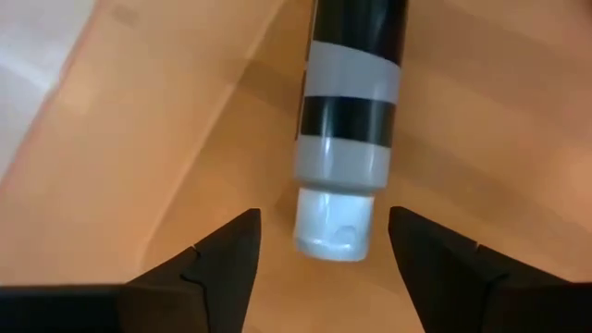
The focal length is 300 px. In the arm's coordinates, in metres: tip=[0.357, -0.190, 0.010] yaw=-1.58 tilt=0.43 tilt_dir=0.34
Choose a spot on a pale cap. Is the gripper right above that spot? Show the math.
Pale cap: pixel (334, 225)
Going straight down, the gripper lands at: (331, 217)
Error right in the picture: about 0.002 m
Error up in the picture: about -0.001 m
Picture right, in the arm's axes = (cos(yaw), sin(yaw)) = (cos(-1.58), sin(-1.58)) = (-0.009, -1.000)
Picture up, in the arm's axes = (-sin(yaw), cos(yaw)) = (1.000, -0.009)
Move = error right * picture right + error up * picture up = 0.002 * (-0.009, -1.000) + (-0.001) * (1.000, -0.009) = (-0.001, -0.002) m
Target = tip + move = (0.357, -0.190) + (-0.001, -0.002) = (0.356, -0.192) m
Distance to move = sqrt((-0.001)^2 + (-0.002)^2) = 0.002 m
Lined up (within 0.02 m)? 0.002 < 0.02, so yes
